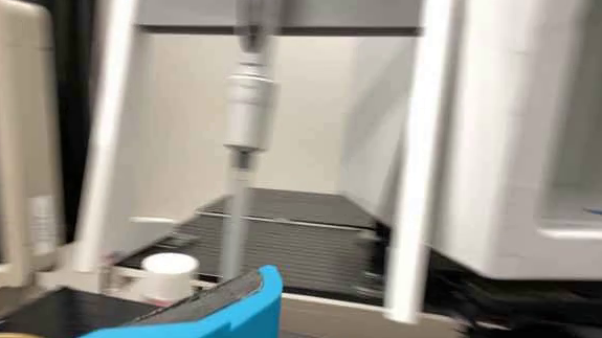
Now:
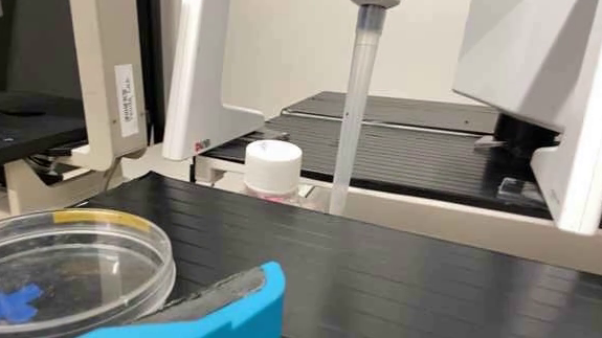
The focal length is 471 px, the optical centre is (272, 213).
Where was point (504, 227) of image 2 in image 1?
[359, 316]
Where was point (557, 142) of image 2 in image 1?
hidden
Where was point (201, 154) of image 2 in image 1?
[111, 264]
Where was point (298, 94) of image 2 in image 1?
[221, 187]
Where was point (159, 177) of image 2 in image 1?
[68, 291]
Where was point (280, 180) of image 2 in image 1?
[174, 288]
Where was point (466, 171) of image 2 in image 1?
[342, 266]
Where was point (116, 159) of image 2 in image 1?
[31, 276]
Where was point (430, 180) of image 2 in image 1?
[307, 277]
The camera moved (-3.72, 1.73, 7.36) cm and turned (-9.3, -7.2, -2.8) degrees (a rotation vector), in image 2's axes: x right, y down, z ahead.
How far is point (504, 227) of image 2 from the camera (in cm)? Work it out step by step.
Same point in image 1: (359, 316)
Lens distortion: small
Corrected for the turn = (359, 316) rotated by (9.3, 7.2, 2.8) degrees = (416, 245)
Parallax in x = 416 - 504 = -88 px
Pixels from centre = 416 - 272 = 144 px
Depth = (focal length * move right - pixels from centre * move ahead) / parallax = (471 * (-3.72) - 144 * 7.36) / (-88) = (-1752.12 - 1059.84) / (-88) = -2811.96 / (-88) = 32.0 cm
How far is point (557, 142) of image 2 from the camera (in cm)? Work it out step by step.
Same point in image 1: hidden, so can't triangulate
Estimated depth: about 46.4 cm
